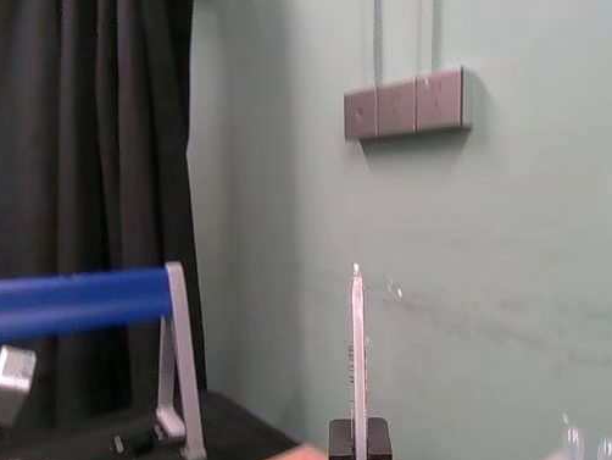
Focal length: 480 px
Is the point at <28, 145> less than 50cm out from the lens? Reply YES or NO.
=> NO.
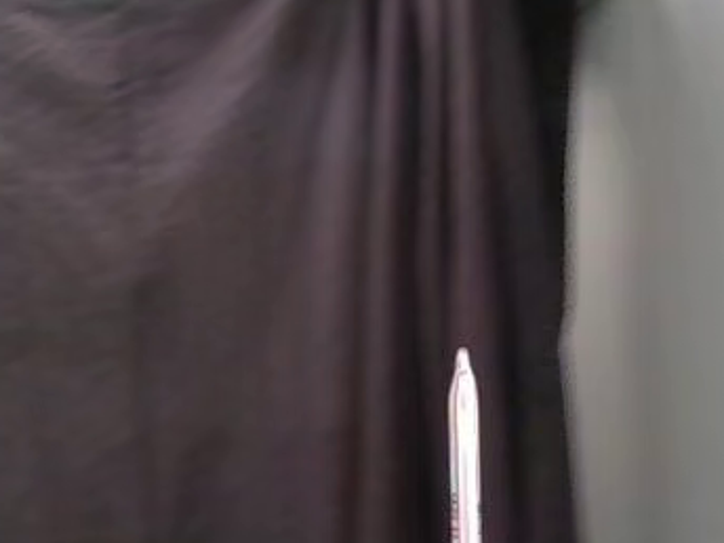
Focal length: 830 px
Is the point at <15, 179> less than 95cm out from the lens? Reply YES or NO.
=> NO.
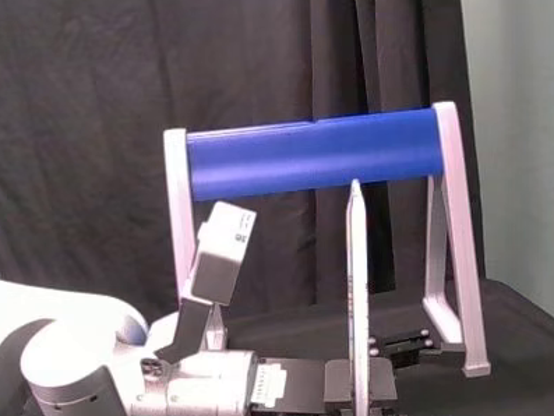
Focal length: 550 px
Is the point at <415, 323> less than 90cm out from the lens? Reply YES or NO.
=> YES.
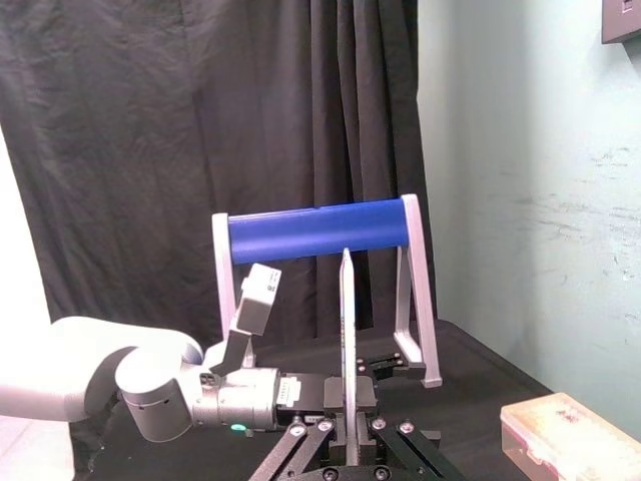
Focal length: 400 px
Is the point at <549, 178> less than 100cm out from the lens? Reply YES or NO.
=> YES.
